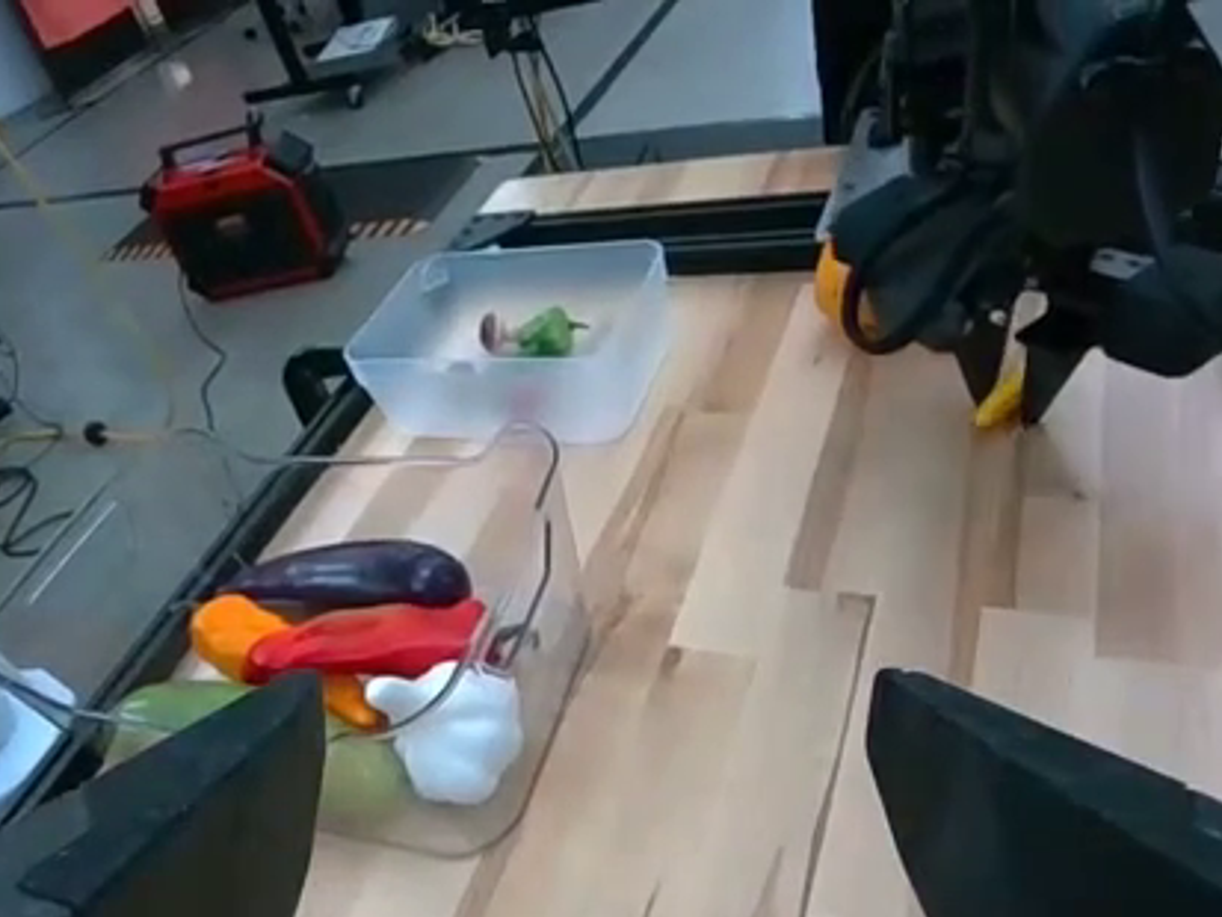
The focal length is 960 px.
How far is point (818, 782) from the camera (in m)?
0.38
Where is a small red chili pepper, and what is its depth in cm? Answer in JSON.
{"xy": [383, 640], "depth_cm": 44.1}
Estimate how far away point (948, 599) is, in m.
0.43
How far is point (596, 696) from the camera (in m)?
0.45
